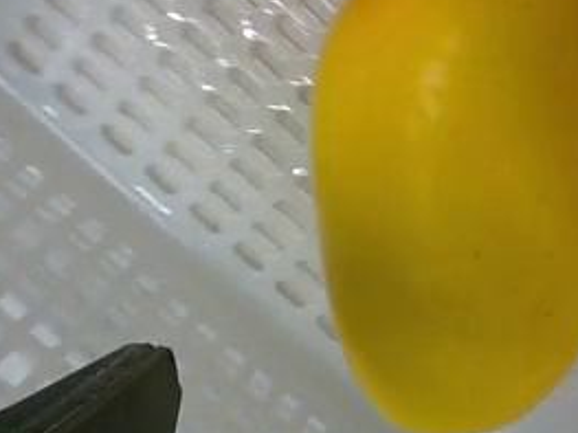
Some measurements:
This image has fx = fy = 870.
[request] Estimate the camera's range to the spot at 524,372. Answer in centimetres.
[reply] 17.4 centimetres.
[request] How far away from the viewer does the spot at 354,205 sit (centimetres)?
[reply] 15.9 centimetres.
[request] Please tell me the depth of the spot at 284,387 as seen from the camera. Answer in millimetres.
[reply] 253 millimetres.
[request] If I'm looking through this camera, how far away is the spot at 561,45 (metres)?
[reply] 0.155 metres.
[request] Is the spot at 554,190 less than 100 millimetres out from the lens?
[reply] Nope.
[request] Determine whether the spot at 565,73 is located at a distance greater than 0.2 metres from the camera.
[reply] Nope.
